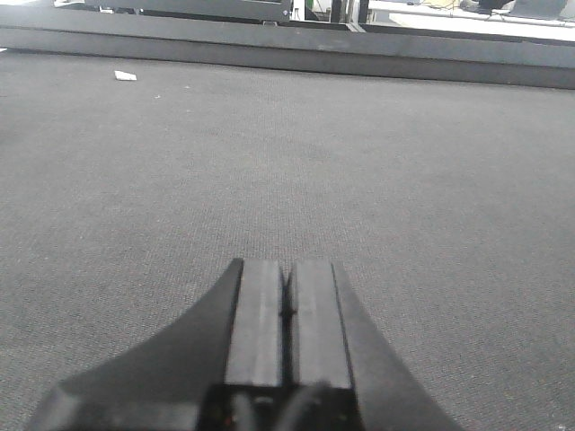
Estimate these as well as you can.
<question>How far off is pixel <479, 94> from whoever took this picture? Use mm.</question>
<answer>The distance between the lens and pixel <479, 94> is 827 millimeters.</answer>
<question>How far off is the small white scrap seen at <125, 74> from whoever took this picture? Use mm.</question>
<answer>The distance between the lens and the small white scrap seen at <125, 74> is 770 millimeters.</answer>
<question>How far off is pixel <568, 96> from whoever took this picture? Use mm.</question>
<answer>The distance between the lens and pixel <568, 96> is 863 millimeters.</answer>
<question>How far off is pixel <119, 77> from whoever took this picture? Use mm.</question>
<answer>The distance between the lens and pixel <119, 77> is 751 millimeters.</answer>
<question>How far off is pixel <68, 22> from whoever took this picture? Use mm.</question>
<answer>The distance between the lens and pixel <68, 22> is 856 millimeters.</answer>
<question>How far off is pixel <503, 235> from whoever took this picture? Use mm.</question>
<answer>The distance between the lens and pixel <503, 235> is 396 millimeters.</answer>
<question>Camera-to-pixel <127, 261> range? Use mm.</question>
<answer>Pixel <127, 261> has a depth from the camera of 320 millimeters.</answer>
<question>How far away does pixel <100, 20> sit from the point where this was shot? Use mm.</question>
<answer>Along the camera's viewing axis, pixel <100, 20> is 857 millimeters out.</answer>
